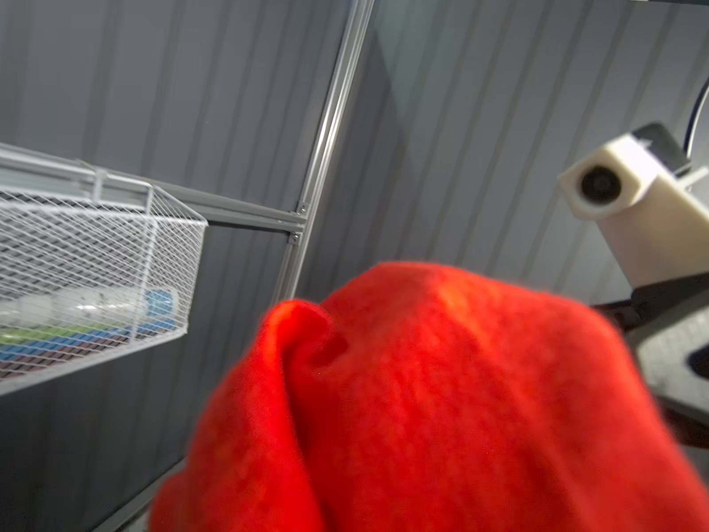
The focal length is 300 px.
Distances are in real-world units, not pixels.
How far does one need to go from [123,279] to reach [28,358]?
7.5 centimetres

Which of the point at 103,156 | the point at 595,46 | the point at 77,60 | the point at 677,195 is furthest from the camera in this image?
the point at 595,46

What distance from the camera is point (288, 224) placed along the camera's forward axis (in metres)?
0.60

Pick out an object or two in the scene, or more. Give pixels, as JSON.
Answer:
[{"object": "cloth", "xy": [444, 391]}]

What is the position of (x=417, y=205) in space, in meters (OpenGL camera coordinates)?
(0.126, 0.113, -0.610)

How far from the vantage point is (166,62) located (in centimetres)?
30.6

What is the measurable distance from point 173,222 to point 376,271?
0.21 meters

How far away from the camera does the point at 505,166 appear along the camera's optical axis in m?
0.56

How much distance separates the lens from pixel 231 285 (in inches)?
20.84

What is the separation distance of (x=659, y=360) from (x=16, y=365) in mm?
314

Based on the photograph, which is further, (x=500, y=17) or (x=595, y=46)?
(x=500, y=17)

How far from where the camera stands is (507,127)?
555 millimetres

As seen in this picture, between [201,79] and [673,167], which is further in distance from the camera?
[201,79]

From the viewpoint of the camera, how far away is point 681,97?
0.48 meters

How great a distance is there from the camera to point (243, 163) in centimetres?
45.8

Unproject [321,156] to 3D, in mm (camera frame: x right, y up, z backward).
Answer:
(-73, 219, -636)

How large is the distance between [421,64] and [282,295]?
53.3cm

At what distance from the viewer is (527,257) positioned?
55.9cm
